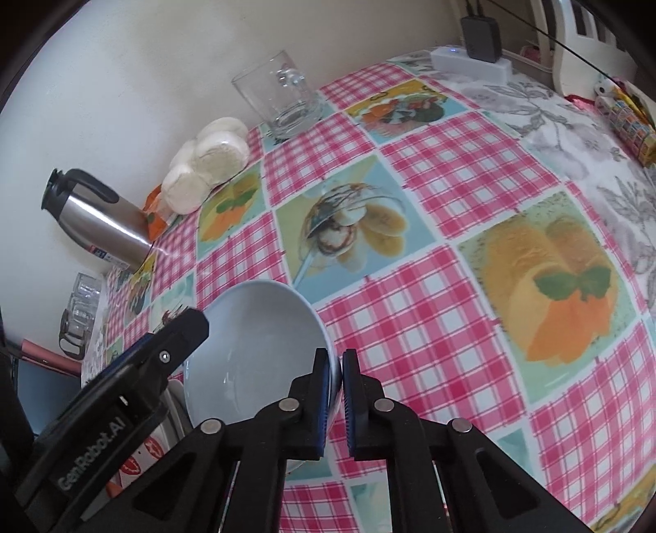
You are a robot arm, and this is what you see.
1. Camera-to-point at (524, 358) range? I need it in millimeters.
113
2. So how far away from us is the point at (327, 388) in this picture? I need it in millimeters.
88
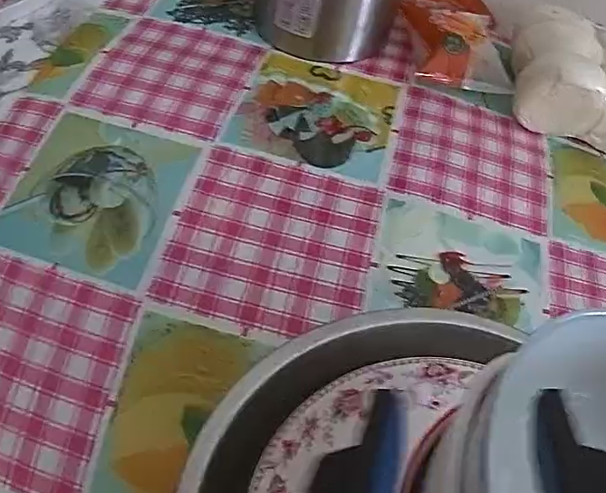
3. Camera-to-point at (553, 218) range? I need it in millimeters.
384
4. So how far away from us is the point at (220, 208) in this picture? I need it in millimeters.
351
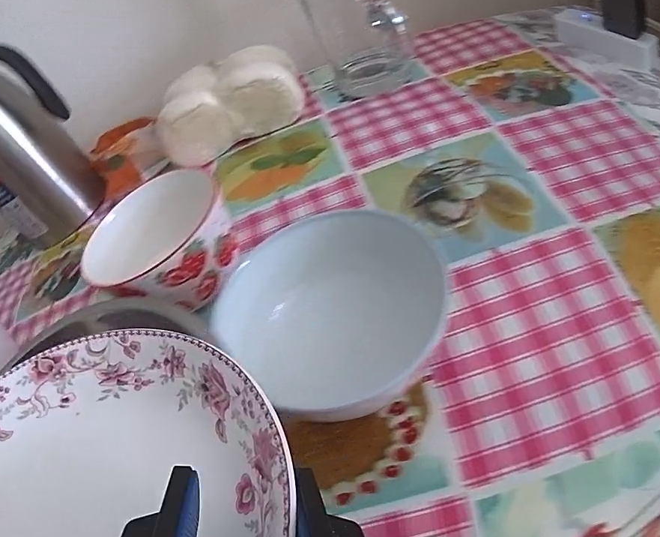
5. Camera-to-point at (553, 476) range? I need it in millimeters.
173
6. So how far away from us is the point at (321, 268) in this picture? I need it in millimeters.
252
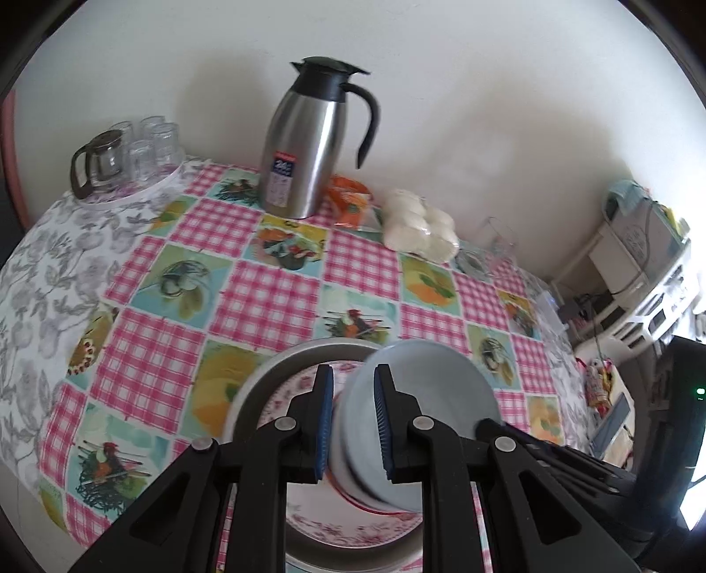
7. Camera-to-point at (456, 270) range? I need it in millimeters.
524
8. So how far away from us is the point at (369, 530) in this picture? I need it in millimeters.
172
